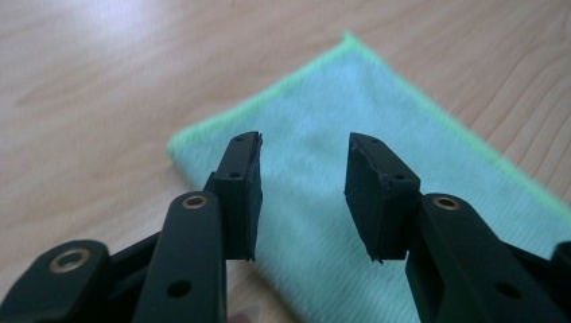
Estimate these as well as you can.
[request] What is the true 3D distance from the surface at (x=524, y=58) to the surface at (x=209, y=155)? (Unit: millimeters) Return JSON.
[reply] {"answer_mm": 214}
[request] the depth at the surface at (x=313, y=233)? (Unit: millimeters) Return JSON.
[reply] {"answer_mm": 106}
[request] Is the surface at (x=450, y=34) out past 100 millimeters from the camera? Return JSON.
[reply] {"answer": true}
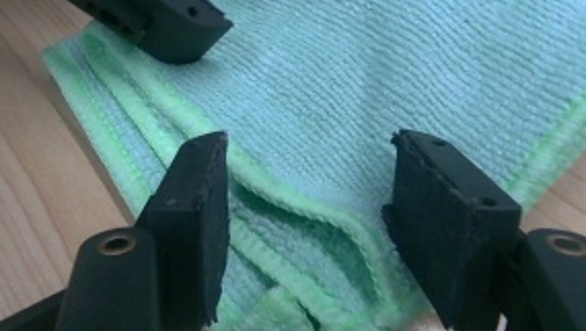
[request] What is the true 3D distance from the surface at (x=212, y=305) to the surface at (x=463, y=114)? (Unit: millimeters) Return JSON.
[reply] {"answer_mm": 63}
[request] the depth at the surface at (x=344, y=42)? (Unit: millimeters) Return JSON.
[reply] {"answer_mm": 109}
[request] Is the surface at (x=480, y=184) out past 100 millimeters from the camera? Return JSON.
[reply] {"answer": false}
